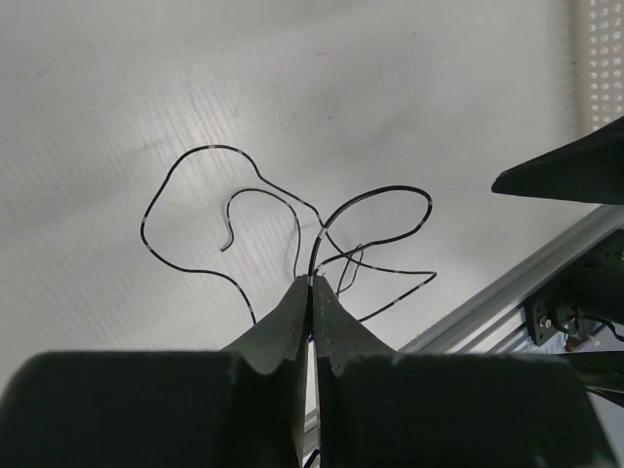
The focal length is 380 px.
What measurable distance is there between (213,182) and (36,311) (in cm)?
12.9

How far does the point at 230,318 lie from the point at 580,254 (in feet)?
1.404

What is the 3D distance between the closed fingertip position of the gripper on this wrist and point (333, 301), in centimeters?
4.0

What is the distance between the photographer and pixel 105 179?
0.225 meters

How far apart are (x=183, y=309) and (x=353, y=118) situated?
0.600 feet

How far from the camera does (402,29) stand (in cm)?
27.5

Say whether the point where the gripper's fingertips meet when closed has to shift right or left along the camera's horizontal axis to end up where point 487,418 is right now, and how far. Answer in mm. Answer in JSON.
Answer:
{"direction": "right", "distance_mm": 16}

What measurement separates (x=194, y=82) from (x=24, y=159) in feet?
0.335

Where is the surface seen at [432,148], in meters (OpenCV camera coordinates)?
(0.111, -0.079, 0.313)

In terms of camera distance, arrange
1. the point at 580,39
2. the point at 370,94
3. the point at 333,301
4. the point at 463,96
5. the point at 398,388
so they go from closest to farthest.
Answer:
the point at 398,388 → the point at 333,301 → the point at 370,94 → the point at 463,96 → the point at 580,39

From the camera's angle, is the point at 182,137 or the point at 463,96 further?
the point at 463,96

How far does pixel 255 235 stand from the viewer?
0.890 ft

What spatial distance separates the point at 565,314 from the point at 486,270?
0.519 feet

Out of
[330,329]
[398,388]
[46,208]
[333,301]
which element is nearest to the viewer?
[398,388]

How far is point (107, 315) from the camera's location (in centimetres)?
24.5

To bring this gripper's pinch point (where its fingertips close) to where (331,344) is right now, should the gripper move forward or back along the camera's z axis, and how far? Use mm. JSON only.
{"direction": "back", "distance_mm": 70}

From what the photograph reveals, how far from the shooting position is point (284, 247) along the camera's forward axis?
283 millimetres

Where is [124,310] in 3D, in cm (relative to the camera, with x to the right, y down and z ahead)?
(-11.4, 4.3, 24.8)

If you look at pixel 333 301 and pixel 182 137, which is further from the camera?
pixel 182 137

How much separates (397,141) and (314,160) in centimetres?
7.4

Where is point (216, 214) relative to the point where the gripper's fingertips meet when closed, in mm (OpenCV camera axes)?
(-54, -36, 107)

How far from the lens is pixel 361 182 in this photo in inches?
11.60

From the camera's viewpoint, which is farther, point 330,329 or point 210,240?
point 210,240

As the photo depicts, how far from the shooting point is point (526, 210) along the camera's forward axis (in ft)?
1.269

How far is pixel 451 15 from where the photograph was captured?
0.289 metres

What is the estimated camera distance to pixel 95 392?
0.101 feet

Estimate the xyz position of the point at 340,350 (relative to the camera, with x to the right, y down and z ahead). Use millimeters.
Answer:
(8, 21, 76)
